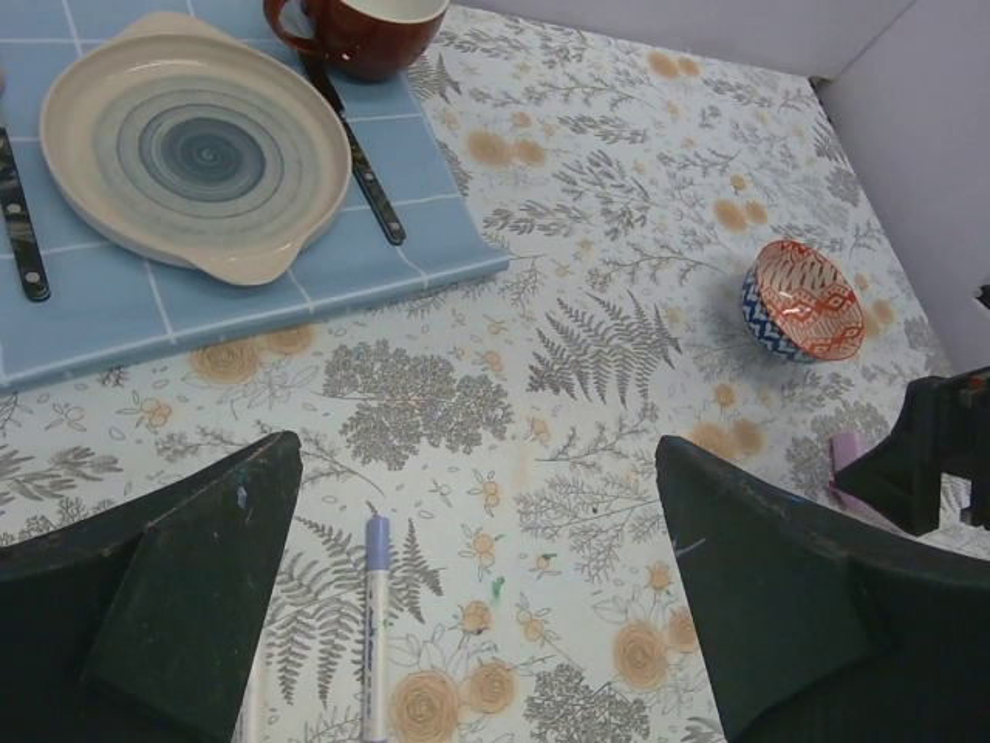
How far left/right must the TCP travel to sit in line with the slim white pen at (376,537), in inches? 2.4 in left
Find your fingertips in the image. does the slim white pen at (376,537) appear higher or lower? lower
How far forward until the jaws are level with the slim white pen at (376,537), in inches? 2.9 in
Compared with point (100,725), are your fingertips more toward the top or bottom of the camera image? top
